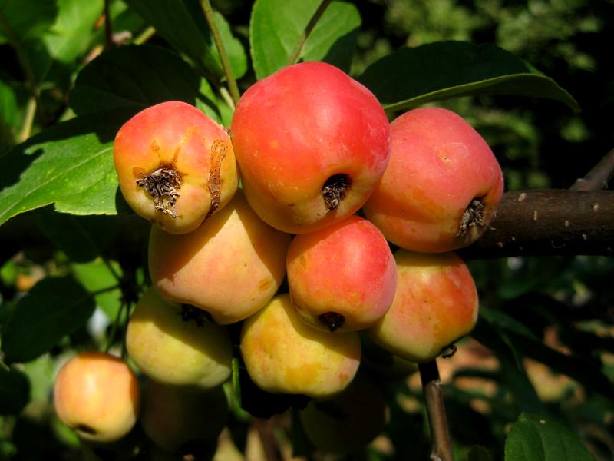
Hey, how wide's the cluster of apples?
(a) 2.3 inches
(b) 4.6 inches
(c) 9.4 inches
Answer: (b)
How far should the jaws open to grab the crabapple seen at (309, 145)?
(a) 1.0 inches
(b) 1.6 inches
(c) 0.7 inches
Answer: (b)
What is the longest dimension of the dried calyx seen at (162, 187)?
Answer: 0.4 inches
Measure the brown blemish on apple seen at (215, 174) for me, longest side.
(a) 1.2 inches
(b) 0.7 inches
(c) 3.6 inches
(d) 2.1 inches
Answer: (b)
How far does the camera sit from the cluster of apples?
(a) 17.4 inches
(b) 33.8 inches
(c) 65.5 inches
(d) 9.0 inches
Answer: (d)
